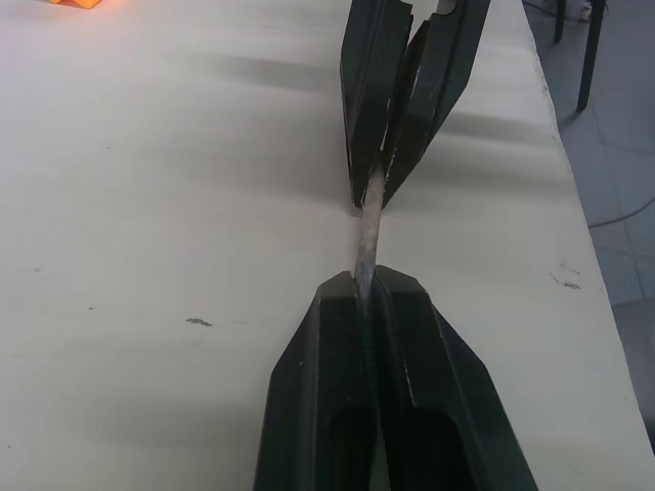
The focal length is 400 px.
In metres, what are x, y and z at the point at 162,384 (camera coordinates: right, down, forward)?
(-0.037, 0.031, 0.090)

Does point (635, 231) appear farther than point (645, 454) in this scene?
Yes

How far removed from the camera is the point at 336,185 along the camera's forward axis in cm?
12.6

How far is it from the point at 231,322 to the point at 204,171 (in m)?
0.055

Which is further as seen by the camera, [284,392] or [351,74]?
[351,74]

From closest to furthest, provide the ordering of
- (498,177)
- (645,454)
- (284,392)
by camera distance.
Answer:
(284,392)
(645,454)
(498,177)

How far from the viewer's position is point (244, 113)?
0.148 m

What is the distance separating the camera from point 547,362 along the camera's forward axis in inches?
3.85

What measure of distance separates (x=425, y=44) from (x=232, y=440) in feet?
0.338

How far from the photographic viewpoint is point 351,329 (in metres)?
0.069

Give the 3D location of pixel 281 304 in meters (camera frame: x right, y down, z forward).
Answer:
(-0.011, 0.015, 0.102)

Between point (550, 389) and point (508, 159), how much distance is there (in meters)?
0.081

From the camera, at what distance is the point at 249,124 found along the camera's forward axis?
0.144 m

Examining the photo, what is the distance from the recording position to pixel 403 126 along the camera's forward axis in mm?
101

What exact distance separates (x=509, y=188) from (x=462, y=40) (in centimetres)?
5.3

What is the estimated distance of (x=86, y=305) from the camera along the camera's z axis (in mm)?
101

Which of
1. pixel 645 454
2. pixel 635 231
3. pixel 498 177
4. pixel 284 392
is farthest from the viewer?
pixel 635 231

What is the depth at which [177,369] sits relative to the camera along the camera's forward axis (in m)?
0.092

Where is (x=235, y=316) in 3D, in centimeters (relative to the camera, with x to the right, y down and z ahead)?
(-2.3, 1.8, 10.0)

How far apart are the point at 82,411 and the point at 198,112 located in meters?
0.105

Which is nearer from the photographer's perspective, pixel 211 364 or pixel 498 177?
pixel 211 364

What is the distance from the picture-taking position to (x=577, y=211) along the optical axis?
0.129 metres

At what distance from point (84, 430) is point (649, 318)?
1.009 ft
